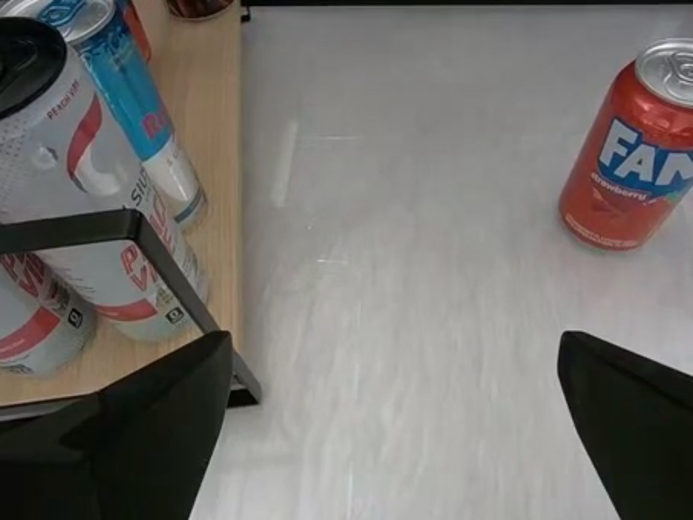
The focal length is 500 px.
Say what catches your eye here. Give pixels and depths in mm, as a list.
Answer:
- white bench (433, 291): 326 mm

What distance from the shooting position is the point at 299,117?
0.422 metres

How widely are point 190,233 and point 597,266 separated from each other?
0.266 m

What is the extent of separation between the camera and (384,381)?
29.6 cm

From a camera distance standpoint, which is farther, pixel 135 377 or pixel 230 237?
pixel 230 237

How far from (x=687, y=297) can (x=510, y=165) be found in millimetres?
148

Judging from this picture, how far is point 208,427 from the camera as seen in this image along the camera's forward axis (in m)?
0.093

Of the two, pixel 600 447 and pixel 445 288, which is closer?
pixel 600 447

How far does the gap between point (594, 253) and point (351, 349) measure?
0.177 m

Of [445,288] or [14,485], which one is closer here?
[14,485]

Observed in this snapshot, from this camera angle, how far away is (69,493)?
0.055 m

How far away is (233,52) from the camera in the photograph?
1.337 feet

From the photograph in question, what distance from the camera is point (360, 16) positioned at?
1.625 feet

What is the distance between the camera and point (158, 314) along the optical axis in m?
0.245

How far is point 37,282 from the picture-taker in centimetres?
22.5

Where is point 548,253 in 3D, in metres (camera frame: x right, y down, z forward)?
(0.137, -0.005, 0.336)

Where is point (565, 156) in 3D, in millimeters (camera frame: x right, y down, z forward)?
(168, -80, 381)

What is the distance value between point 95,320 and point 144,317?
0.045 metres
